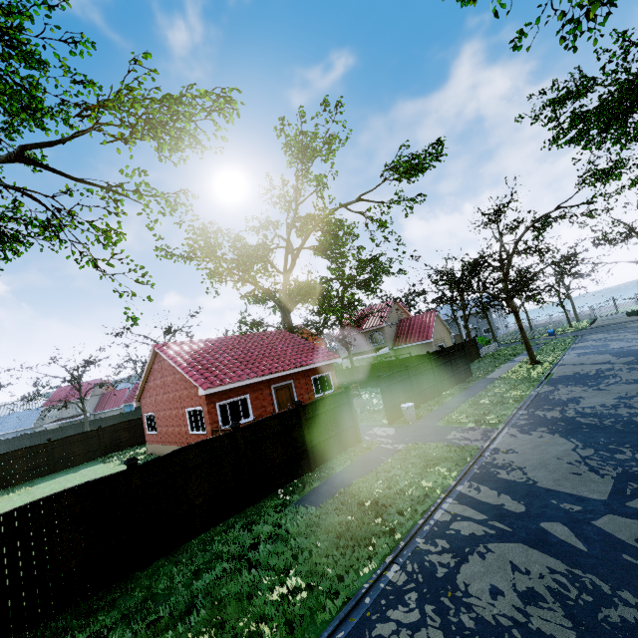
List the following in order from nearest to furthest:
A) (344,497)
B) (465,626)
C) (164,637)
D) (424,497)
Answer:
(465,626) < (164,637) < (424,497) < (344,497)

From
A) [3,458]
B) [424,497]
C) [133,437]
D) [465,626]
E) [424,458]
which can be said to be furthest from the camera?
[133,437]

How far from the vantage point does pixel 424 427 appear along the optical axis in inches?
572

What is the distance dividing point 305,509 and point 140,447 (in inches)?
894

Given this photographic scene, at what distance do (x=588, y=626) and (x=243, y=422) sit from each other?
15.2 meters

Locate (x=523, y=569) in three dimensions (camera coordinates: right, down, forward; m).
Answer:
(3.45, 4.22, 5.37)

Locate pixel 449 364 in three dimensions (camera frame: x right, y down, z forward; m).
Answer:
(9.21, 3.21, 22.59)

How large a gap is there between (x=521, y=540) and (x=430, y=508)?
7.02ft

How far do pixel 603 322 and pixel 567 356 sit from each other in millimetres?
33781

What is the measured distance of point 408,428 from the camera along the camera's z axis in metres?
15.0

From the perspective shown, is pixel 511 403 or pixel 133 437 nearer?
pixel 511 403

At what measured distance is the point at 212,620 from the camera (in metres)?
5.59

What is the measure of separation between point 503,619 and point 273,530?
5421 millimetres

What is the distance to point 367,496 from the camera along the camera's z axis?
8.84 meters

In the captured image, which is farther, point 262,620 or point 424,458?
point 424,458

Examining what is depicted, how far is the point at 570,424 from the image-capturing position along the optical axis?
11305 millimetres

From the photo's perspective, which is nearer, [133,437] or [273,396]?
[273,396]

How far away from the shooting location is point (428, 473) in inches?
385

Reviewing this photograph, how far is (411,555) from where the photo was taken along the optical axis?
6.38 meters

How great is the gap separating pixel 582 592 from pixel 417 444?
7.83 metres

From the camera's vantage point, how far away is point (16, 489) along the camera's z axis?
19797mm

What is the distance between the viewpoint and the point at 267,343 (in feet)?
76.0

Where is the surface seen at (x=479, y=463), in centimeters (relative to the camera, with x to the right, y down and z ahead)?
(499, 446, 988)
